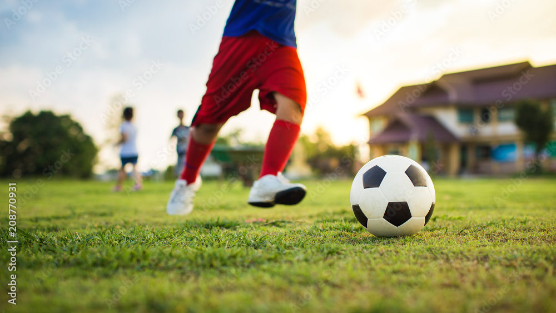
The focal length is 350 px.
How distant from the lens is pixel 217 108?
3.00 metres

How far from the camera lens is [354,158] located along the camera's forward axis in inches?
1061

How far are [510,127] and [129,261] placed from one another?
27596 millimetres

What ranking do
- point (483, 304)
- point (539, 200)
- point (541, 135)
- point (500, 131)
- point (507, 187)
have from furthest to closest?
point (500, 131) > point (541, 135) > point (507, 187) > point (539, 200) > point (483, 304)

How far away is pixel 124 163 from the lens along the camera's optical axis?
849cm

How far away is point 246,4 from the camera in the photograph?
2818 mm

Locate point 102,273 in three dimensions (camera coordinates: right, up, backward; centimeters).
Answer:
(-69, -46, -137)

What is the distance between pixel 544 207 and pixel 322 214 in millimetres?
2532

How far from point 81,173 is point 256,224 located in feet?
124

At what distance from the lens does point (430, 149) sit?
68.4 feet

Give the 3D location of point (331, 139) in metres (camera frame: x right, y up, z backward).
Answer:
(7.67, 2.46, -49.59)

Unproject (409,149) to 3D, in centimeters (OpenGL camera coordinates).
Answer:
(874, 44, -2306)

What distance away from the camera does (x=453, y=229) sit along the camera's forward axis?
7.68 feet

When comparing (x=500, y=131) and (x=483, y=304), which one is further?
(x=500, y=131)

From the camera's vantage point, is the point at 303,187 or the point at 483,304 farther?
the point at 303,187

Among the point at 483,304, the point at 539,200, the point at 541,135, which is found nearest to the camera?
the point at 483,304

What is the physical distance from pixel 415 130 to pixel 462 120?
3933 mm

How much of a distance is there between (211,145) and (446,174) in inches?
927

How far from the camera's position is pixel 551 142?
22.1 metres

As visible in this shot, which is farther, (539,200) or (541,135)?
(541,135)

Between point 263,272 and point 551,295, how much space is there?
0.96 metres

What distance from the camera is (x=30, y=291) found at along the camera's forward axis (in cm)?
119

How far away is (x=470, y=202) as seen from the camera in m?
4.81
